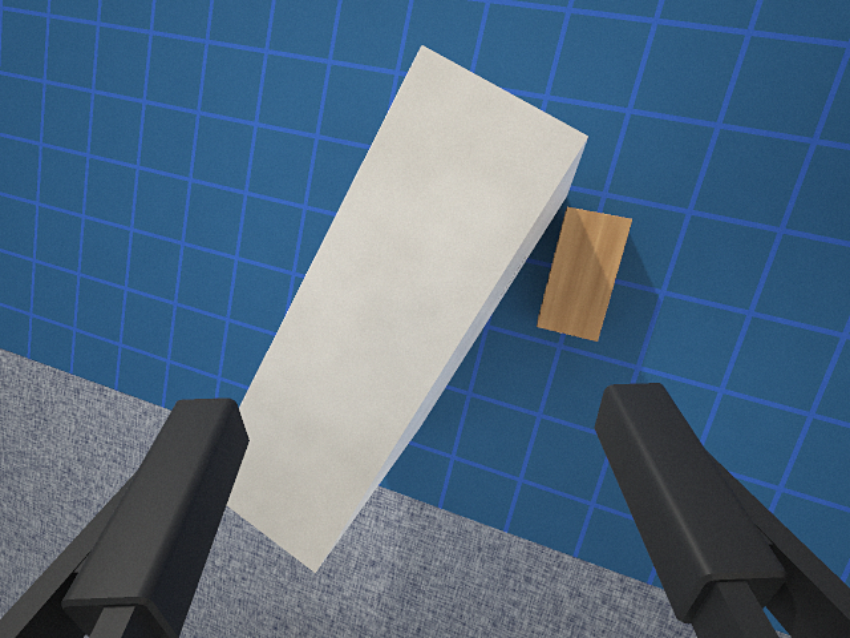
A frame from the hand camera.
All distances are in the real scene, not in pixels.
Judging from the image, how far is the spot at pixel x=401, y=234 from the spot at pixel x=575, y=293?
about 17.5 cm
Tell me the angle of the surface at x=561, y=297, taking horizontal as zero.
about 0 degrees
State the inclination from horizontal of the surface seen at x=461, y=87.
about 0 degrees
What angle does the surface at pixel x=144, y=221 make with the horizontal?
about 0 degrees
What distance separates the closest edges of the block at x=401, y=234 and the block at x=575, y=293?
about 0.5 cm
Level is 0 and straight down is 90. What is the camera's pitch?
about 73 degrees
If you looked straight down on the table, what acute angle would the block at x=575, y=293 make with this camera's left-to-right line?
about 78 degrees
